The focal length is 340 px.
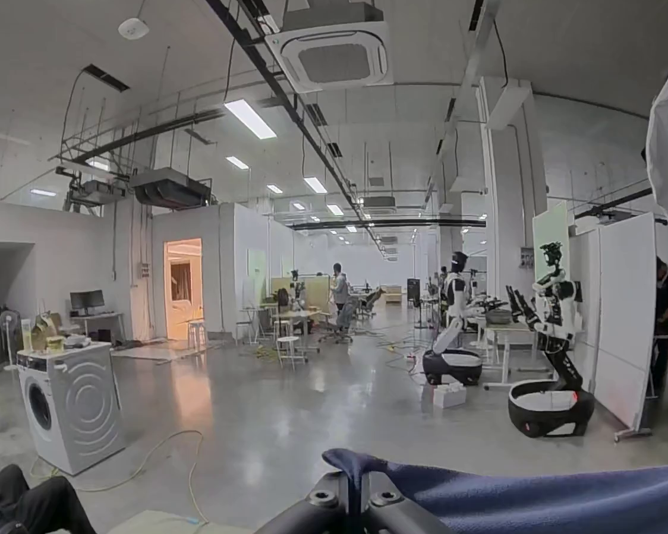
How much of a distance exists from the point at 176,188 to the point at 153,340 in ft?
10.901

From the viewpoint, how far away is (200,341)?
20.630ft

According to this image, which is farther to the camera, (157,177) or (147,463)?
(157,177)

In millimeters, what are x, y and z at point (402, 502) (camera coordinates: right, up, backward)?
(18, -61, -72)

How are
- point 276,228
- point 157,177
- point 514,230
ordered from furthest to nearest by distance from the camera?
point 276,228 > point 157,177 > point 514,230

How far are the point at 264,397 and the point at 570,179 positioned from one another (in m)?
6.897

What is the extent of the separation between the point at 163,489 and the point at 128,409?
1.761m

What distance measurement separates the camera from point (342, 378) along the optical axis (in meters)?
4.182

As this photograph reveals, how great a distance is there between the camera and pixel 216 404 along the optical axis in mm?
3260

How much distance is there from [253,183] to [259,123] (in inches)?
146.43

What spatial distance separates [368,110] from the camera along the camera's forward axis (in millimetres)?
6456

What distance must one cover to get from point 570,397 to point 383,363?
120.19 inches

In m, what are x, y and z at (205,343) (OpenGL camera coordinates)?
(-2.652, -1.493, -6.498)

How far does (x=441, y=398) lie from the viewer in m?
2.972

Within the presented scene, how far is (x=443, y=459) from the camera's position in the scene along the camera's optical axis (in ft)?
6.578

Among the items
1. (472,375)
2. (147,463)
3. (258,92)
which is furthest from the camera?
(258,92)

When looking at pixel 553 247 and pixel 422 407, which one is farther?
pixel 422 407

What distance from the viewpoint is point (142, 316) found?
6590 mm

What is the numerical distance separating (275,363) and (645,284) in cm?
489.8

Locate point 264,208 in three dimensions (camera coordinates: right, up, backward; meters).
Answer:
(-1.653, 1.413, -7.959)

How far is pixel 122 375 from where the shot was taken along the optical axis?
4.361 meters

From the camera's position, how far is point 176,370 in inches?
184.31

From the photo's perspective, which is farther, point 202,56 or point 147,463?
point 202,56
